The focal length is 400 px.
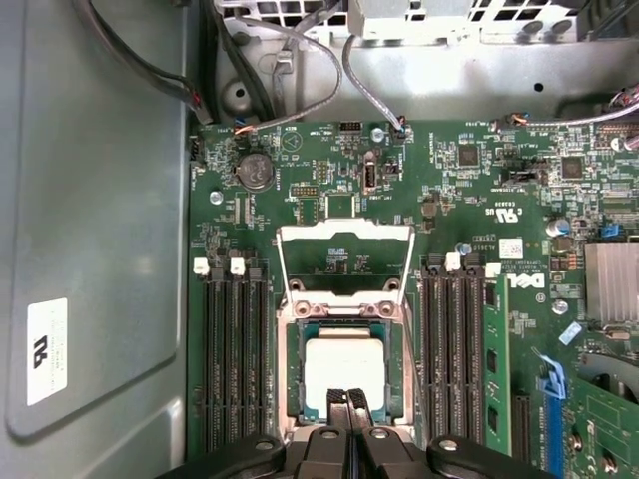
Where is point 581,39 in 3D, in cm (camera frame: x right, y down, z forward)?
(12.3, -9.6, 18.3)

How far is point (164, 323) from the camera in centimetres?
20.6

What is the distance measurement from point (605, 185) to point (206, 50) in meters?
0.254

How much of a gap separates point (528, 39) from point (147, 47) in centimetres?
22.2

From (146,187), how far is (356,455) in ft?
0.488

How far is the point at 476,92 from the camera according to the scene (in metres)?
0.243

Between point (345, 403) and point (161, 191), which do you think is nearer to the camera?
point (345, 403)

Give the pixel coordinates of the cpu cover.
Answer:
(345, 230)

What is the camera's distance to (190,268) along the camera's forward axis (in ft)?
0.755

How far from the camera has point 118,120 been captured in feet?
0.535

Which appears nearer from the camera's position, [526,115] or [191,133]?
[526,115]

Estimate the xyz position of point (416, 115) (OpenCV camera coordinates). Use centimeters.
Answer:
(6.1, -8.0, 24.4)

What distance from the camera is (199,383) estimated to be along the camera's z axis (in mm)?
227

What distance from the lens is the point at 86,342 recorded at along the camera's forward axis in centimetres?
14.1

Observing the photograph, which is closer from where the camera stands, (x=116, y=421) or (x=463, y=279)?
(x=116, y=421)

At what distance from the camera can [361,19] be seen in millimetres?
154

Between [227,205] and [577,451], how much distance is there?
225 millimetres

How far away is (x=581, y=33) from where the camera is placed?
0.182 metres
